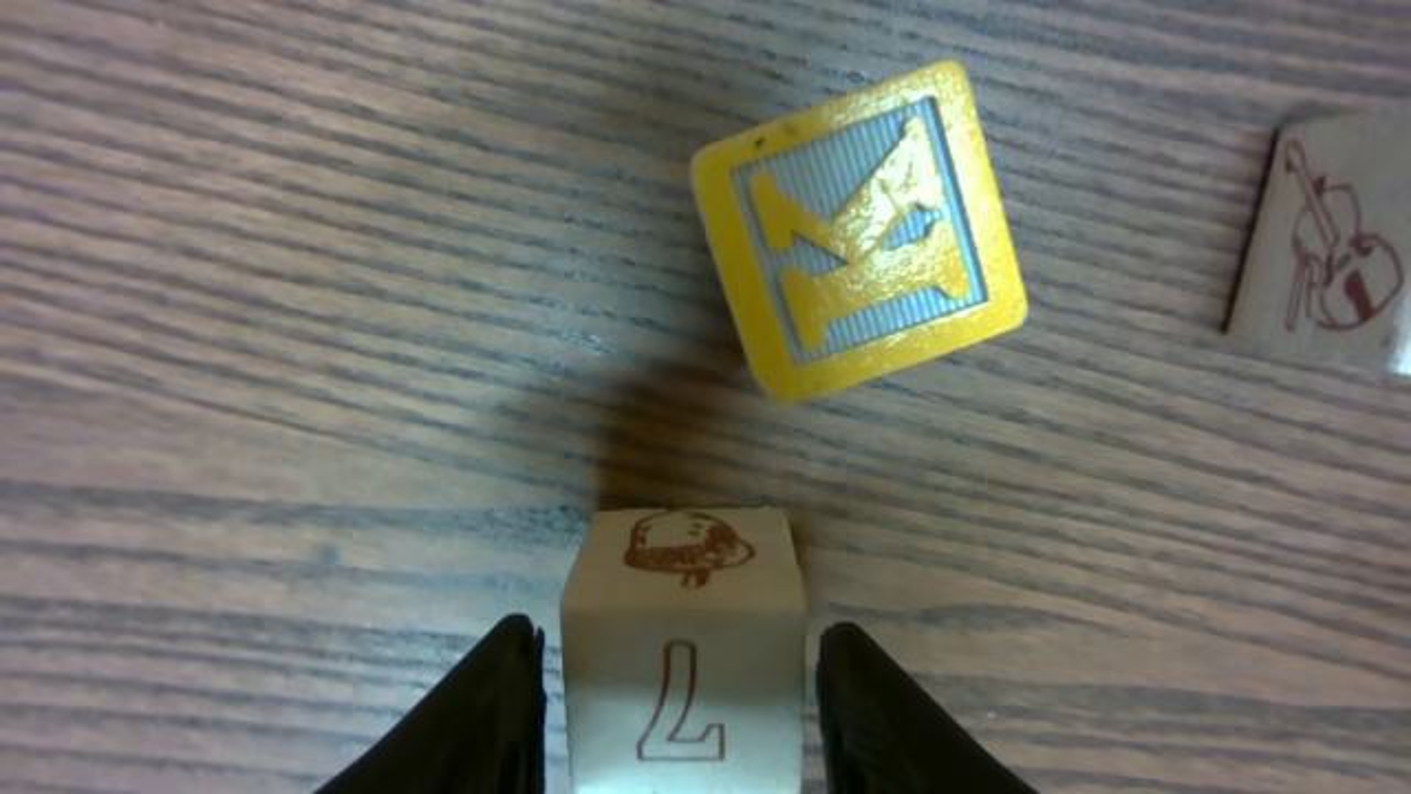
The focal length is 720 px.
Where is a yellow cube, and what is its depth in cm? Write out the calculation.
Position in the image: (845, 195)
Opposite edges: (722, 282), (998, 190)
Size in the image = √((998 − 722)² + (282 − 190)²) = 291 px
Physical size ≈ 3.0 cm
Depth = focal length × physical size ÷ size in the image = 720 × 3.0 ÷ 291 = 7.4 cm
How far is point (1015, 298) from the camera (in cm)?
7.7
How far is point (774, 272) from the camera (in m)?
0.077
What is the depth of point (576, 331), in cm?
10.9
